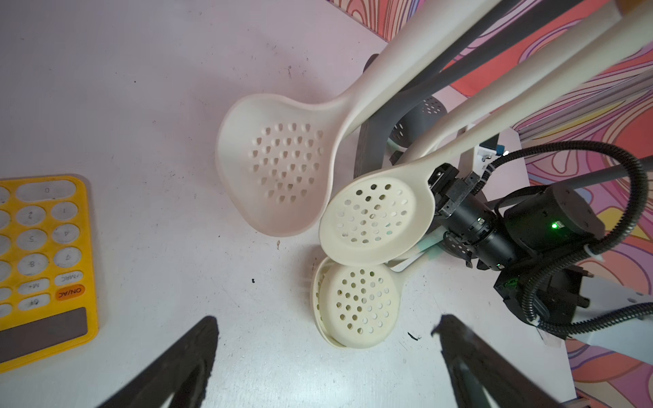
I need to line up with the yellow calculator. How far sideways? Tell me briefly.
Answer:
It comes to 21.5 cm to the left.
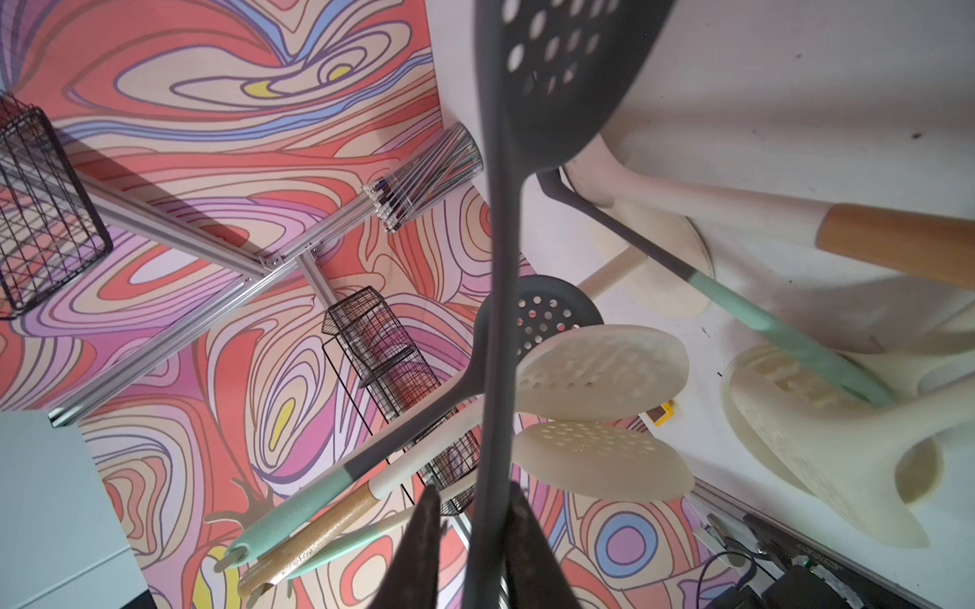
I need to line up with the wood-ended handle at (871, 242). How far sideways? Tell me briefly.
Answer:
It comes to 13.5 cm to the right.
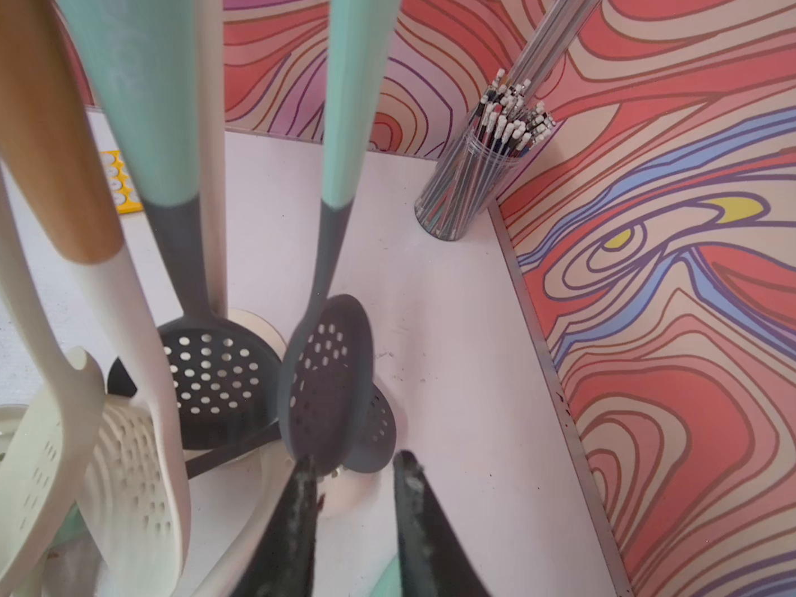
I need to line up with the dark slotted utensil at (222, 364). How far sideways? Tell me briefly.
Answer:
It comes to 8.4 cm to the left.
